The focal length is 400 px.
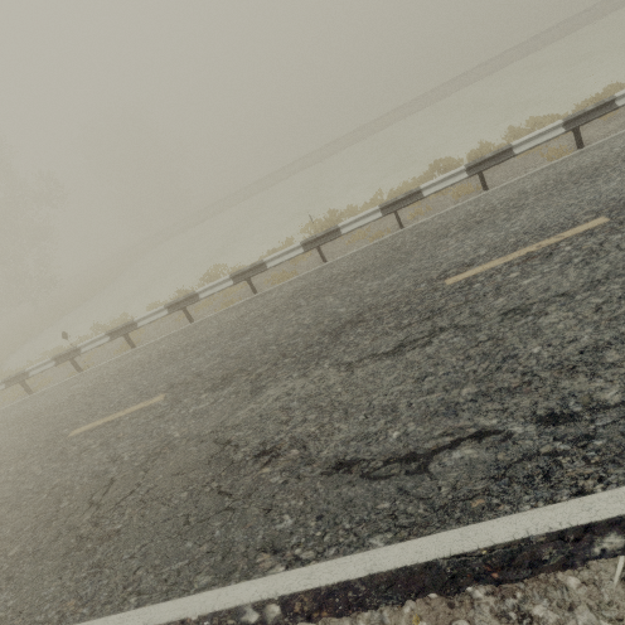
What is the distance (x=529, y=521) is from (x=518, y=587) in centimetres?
43

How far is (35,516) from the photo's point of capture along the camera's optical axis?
5.82m

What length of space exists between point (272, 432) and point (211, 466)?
2.85ft

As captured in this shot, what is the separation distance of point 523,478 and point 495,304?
2.41 m

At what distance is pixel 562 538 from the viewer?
3.01 m

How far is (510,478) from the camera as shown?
3.44 meters

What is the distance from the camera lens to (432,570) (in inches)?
125

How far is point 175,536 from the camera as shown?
439 cm

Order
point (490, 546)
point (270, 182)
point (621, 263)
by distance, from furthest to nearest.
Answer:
point (270, 182) > point (621, 263) > point (490, 546)

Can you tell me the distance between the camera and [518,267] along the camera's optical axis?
18.8ft

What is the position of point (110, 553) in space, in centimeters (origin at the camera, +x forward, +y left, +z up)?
(459, 228, -268)

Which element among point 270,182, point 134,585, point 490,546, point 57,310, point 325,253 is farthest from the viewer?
point 270,182

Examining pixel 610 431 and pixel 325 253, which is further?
pixel 325 253

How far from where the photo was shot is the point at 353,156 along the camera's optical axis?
33284mm

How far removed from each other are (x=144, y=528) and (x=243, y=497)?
1310mm

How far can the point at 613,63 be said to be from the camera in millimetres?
18042

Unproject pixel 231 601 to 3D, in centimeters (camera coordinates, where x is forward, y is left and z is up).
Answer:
(358, 71, -241)

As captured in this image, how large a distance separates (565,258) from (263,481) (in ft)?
15.1

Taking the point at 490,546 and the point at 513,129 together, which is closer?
the point at 490,546

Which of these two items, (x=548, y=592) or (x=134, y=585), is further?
(x=134, y=585)

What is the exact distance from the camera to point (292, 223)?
65.1 ft
